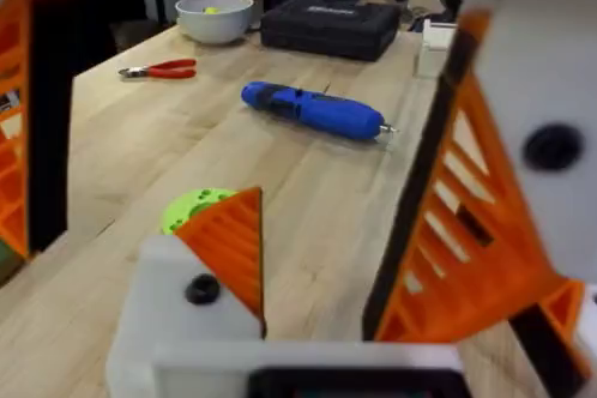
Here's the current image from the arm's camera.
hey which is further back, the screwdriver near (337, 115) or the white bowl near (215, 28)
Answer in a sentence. In this photo, of the screwdriver near (337, 115) and the white bowl near (215, 28), the more distant one is the white bowl.
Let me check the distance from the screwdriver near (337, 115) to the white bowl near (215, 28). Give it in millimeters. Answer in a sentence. The segment joining the screwdriver near (337, 115) and the white bowl near (215, 28) has a length of 391 millimetres.
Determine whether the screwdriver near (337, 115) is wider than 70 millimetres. No.
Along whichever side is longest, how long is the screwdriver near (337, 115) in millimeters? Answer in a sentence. Measured along its longest side, the screwdriver near (337, 115) is about 216 millimetres.
